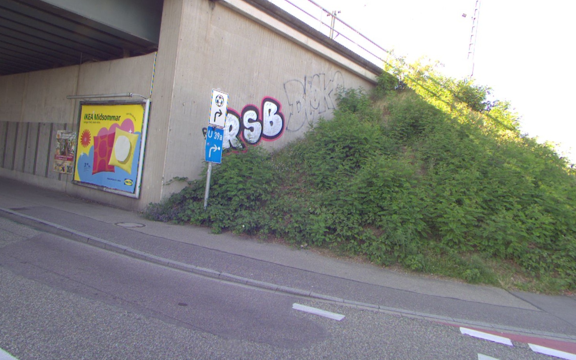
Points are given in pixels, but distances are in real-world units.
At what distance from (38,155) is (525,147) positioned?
57.5ft

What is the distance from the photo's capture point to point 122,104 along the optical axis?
11.3 m

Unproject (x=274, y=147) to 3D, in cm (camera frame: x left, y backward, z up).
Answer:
(49, -1346, 110)

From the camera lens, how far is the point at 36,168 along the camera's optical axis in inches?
575

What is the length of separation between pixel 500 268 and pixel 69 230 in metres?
8.85

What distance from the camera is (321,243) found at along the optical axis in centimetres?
847

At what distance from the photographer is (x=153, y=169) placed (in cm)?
1058

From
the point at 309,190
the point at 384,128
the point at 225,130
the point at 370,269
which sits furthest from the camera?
the point at 384,128

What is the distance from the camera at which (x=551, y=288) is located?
766 cm

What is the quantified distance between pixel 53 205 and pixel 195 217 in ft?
14.2

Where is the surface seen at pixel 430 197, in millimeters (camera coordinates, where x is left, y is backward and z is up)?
(-3640, -10089, -439)

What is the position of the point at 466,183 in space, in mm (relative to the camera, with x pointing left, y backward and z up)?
(-4128, -9179, -79)

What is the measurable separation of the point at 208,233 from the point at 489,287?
229 inches

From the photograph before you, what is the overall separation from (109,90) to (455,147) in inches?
418

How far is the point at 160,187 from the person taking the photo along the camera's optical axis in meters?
10.4

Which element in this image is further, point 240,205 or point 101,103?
point 101,103

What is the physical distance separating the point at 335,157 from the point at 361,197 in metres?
1.93

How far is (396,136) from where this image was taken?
12.6 metres

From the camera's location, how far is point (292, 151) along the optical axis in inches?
510

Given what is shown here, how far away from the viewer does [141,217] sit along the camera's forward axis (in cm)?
988

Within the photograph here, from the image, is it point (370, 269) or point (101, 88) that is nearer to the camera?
point (370, 269)

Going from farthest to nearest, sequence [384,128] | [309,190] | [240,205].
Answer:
[384,128], [309,190], [240,205]

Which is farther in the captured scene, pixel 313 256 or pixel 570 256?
pixel 570 256
